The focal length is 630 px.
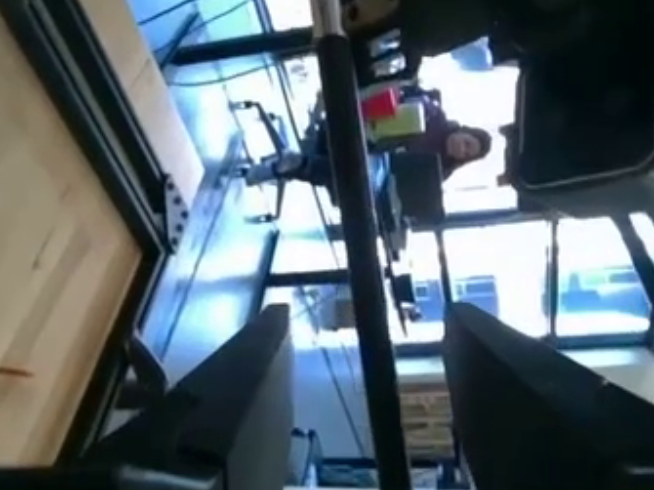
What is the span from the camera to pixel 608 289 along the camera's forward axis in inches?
176.88

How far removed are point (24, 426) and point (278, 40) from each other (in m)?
2.277

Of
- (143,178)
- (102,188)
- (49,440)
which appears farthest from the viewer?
(143,178)

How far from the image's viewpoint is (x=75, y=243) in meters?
0.527

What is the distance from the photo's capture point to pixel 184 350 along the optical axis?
8.330 ft

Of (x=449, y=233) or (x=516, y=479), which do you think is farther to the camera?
(x=449, y=233)

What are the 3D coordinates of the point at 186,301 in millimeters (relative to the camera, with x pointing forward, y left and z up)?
(2586, 576, -229)

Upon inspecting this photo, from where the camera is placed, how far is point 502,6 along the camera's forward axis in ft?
0.543

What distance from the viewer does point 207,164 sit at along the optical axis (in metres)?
2.876

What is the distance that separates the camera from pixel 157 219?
63.7 centimetres

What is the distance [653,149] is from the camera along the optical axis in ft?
0.548

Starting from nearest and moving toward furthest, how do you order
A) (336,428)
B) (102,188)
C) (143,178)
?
(102,188) < (143,178) < (336,428)

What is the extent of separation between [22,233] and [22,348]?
0.277 ft

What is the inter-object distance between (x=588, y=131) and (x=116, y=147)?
48.6cm

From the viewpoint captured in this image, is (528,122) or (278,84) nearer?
(528,122)

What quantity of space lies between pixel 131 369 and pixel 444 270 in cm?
410.8

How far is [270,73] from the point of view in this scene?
3.590m

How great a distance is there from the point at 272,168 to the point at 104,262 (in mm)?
2700

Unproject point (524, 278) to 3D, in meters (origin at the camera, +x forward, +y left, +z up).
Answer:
(4.624, -1.431, -0.237)

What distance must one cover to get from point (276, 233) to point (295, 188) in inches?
13.42

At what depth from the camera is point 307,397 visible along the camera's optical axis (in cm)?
399.0

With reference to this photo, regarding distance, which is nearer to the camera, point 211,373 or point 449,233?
point 211,373

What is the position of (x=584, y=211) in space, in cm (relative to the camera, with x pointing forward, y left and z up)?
(18.9, -7.7, 1.0)
